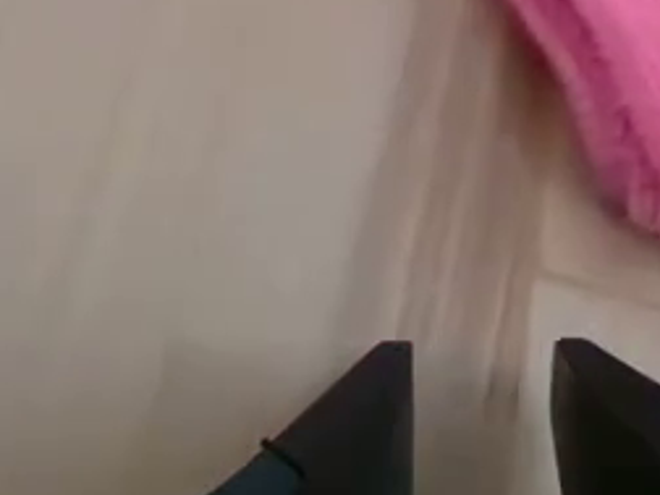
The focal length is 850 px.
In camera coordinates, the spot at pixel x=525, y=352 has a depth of 11.4 centimeters.
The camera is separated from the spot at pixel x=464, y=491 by 10.5 centimeters.
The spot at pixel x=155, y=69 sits 11.5 centimeters from the camera.
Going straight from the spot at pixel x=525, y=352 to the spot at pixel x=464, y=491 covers 2.1 centimeters.
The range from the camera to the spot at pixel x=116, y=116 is 11.2 centimeters.
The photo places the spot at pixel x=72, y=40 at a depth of 11.4 centimeters.
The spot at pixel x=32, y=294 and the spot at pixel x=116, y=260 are 1.0 centimeters apart.
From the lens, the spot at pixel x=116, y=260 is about 10.6 centimeters away.
